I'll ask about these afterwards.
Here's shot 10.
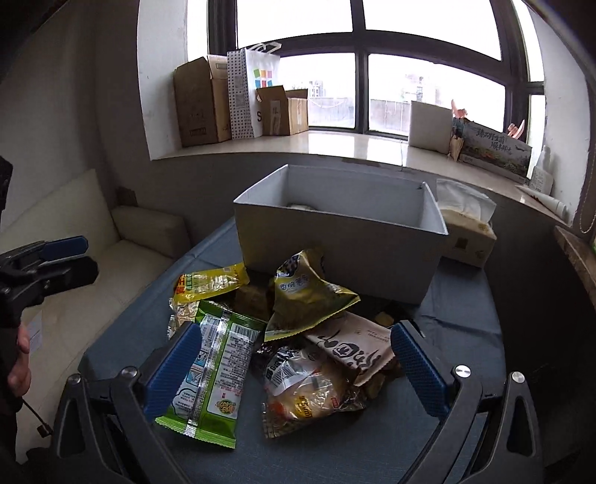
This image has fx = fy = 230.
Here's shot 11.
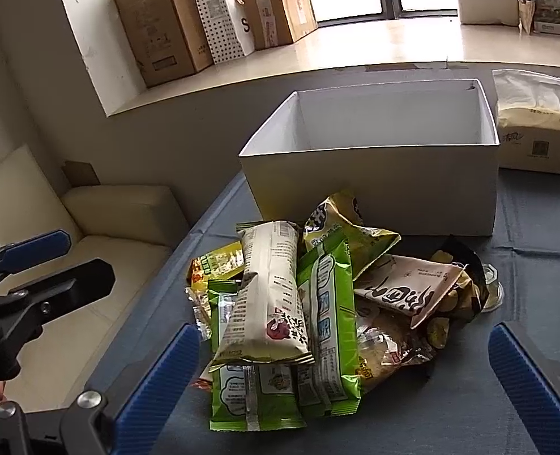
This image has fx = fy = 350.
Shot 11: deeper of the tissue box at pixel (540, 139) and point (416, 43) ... point (416, 43)
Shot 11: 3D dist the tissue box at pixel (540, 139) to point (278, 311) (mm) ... 404
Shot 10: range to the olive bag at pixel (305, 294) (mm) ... 238
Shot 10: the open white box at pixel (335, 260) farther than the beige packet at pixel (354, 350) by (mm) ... 112
